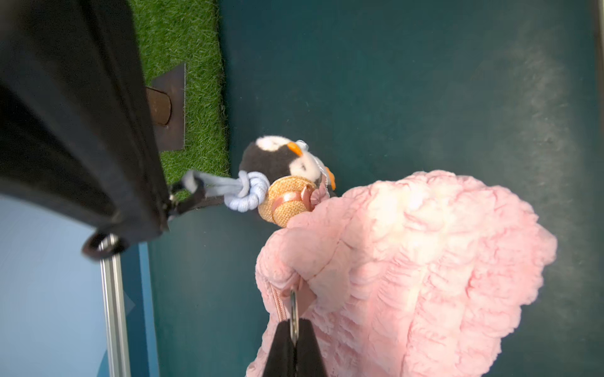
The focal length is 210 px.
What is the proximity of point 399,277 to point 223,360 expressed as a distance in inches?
15.00

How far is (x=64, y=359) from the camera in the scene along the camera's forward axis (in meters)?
0.44

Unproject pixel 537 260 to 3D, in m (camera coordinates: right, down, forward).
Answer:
(0.130, 0.030, 0.114)

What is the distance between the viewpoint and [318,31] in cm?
23.7

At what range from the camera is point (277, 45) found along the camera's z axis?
10.55 inches

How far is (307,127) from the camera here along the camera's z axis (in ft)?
0.82

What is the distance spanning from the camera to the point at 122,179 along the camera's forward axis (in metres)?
0.07

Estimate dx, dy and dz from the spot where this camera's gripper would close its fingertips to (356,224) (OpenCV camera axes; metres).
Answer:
(0.031, -0.039, 0.019)

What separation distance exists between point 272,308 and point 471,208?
11.7cm

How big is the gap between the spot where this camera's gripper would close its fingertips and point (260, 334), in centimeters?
26.2

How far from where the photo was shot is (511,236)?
0.380 feet

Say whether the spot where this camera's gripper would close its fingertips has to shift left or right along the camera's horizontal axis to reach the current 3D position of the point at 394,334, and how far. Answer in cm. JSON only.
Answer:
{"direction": "right", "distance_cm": 5.5}

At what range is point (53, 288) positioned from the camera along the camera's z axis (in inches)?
16.86

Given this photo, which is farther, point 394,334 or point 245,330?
point 245,330

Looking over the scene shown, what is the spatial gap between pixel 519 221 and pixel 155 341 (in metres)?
0.71

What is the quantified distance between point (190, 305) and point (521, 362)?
1.547ft

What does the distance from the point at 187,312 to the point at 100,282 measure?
0.23 meters

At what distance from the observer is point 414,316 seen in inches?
4.83

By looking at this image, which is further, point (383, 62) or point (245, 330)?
point (245, 330)

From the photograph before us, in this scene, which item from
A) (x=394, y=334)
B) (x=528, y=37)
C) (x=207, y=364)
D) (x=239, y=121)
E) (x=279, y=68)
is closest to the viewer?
(x=394, y=334)

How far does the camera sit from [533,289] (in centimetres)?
11.7

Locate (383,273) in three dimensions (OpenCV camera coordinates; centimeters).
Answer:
(4.7, 3.7, 11.8)

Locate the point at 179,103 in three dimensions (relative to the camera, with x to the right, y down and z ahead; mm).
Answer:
(-217, -167, 385)

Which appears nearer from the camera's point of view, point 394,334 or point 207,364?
point 394,334

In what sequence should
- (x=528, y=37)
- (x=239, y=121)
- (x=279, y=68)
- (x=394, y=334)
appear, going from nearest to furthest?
1. (x=394, y=334)
2. (x=528, y=37)
3. (x=279, y=68)
4. (x=239, y=121)

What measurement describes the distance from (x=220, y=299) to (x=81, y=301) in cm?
34.7

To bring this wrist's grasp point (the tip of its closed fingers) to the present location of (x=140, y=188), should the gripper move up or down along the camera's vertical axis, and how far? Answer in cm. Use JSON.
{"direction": "up", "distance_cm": 5.5}
